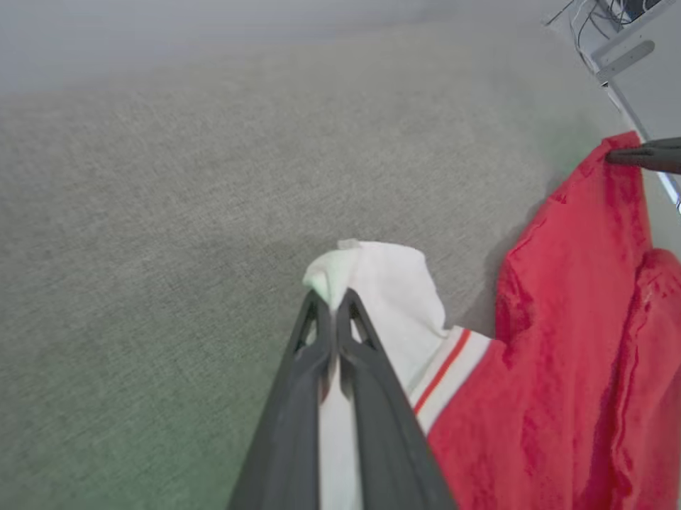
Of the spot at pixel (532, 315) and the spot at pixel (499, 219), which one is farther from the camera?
The spot at pixel (499, 219), it's more distant.

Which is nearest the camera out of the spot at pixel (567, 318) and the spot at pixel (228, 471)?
The spot at pixel (228, 471) sits closer.

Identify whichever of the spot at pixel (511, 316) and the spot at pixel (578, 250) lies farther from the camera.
The spot at pixel (578, 250) sits farther back.

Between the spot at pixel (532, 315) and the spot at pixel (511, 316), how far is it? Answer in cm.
I get 1.3 cm.

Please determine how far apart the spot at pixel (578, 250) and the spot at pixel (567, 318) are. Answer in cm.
Best guess: 6.7 cm.

